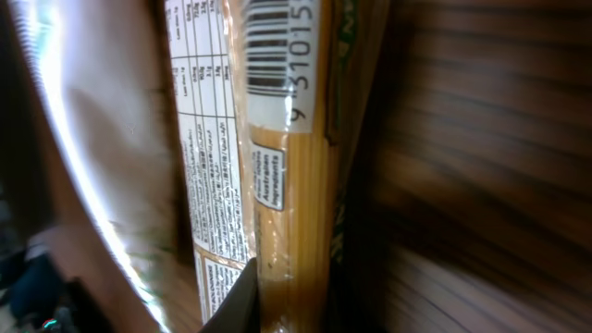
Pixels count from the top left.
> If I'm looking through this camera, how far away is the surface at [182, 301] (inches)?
6.2 inches
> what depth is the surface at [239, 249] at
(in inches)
4.4 inches
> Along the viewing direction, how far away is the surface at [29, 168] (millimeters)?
347 millimeters
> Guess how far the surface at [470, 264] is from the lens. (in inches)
3.3 inches
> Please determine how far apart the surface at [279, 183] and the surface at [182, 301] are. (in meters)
0.127 meters
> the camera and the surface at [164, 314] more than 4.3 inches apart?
yep
